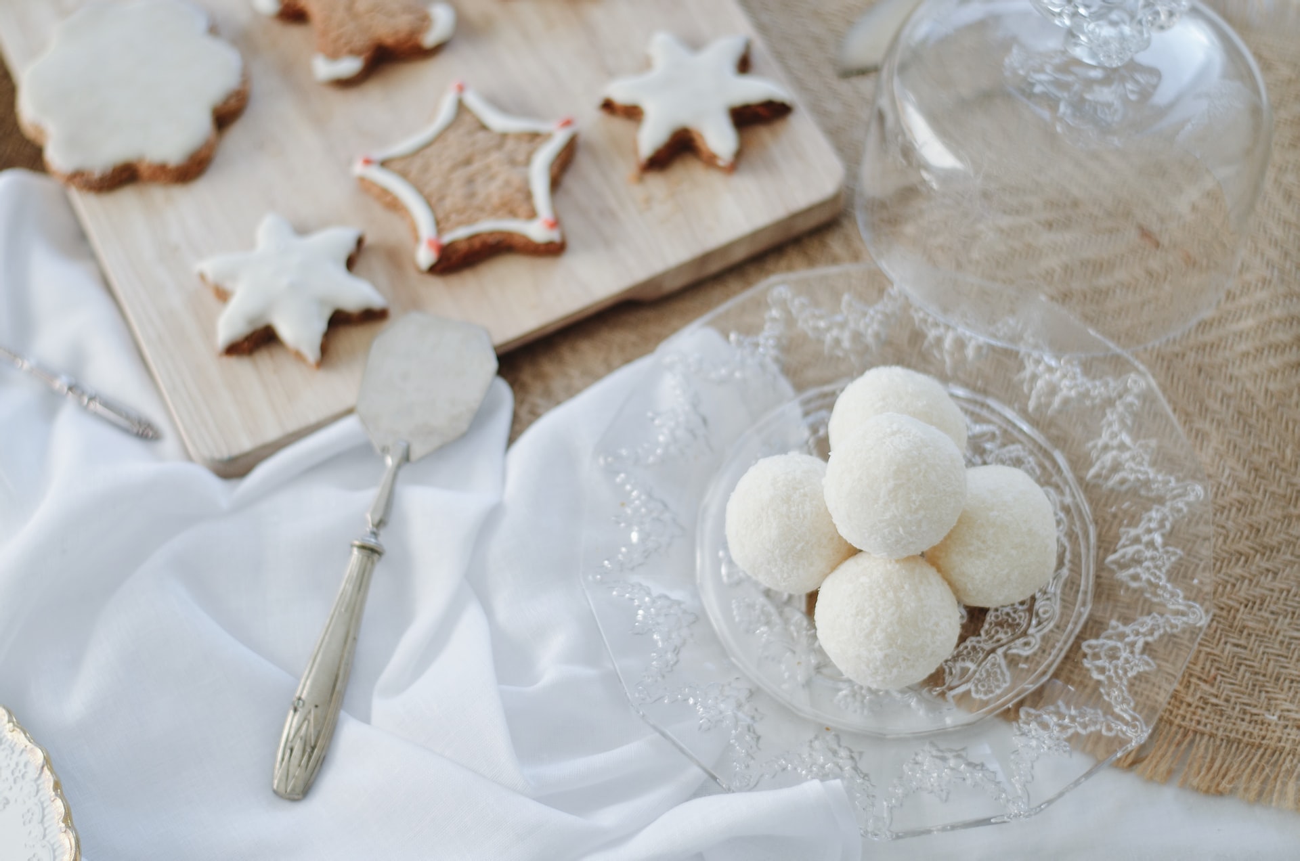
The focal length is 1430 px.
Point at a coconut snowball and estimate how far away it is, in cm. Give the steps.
Pixel: (887, 619)
Edges: (816, 608), (959, 632)
Size in pixels = sqrt((959 - 816)**2 + (632 - 608)**2) = 145 px
Actual size ~ 3.6 cm
Distance = focal length * actual size / size in pixels = 1430 * 3.6 / 145 = 35.5 cm
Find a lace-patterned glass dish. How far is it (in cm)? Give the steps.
Pixel: (992, 385)
Edges: (592, 489), (1205, 609)
Size in pixels = sqrt((1205 - 592)**2 + (609 - 489)**2) = 625 px
Actual size ~ 17.3 cm
Distance = focal length * actual size / size in pixels = 1430 * 17.3 / 625 = 39.6 cm
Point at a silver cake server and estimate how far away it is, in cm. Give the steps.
Pixel: (402, 430)
Edges: (285, 796), (445, 320)
Size in pixels = sqrt((445 - 285)**2 + (796 - 320)**2) = 502 px
Actual size ~ 15.1 cm
Distance = focal length * actual size / size in pixels = 1430 * 15.1 / 502 = 43.0 cm
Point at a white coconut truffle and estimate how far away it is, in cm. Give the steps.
Pixel: (894, 485)
Edges: (856, 546), (932, 427)
Size in pixels = sqrt((932 - 856)**2 + (546 - 427)**2) = 141 px
Actual size ~ 3.5 cm
Distance = focal length * actual size / size in pixels = 1430 * 3.5 / 141 = 35.5 cm
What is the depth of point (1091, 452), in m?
0.41
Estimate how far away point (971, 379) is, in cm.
42.0
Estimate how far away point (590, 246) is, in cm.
46.3
